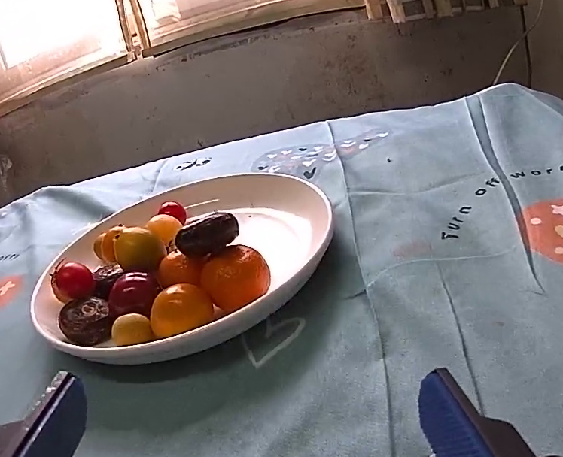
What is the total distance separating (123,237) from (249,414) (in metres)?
0.176

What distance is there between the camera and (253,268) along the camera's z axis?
0.302 meters

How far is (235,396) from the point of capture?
249 mm

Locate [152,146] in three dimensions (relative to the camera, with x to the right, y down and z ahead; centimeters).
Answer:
(-33.3, -21.7, 115.8)

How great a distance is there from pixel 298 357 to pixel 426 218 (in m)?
0.151

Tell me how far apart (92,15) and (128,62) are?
202 mm

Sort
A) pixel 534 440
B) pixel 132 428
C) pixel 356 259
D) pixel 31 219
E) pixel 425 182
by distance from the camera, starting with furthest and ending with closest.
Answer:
pixel 31 219 → pixel 425 182 → pixel 356 259 → pixel 132 428 → pixel 534 440

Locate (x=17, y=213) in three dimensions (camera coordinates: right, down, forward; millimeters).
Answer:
(-424, -28, 660)

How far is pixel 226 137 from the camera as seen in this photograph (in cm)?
114.1

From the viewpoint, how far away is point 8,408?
27.4 cm

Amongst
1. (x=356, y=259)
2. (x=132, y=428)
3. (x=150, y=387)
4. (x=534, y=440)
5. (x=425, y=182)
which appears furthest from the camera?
(x=425, y=182)

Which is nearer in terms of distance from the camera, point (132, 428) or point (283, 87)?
point (132, 428)

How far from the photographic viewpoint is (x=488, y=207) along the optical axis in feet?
1.118

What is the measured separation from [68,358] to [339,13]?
0.948 meters

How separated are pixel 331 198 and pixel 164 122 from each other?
2.727 ft

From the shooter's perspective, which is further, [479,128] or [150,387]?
[479,128]

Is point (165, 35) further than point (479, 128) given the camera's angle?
Yes

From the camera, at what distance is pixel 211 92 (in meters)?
1.090

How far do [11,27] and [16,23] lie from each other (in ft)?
0.081

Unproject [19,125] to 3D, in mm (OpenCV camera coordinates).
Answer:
(-736, -301, 1137)

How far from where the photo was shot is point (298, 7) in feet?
3.198

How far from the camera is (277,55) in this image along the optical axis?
104.2cm

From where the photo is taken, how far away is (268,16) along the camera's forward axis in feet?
3.250
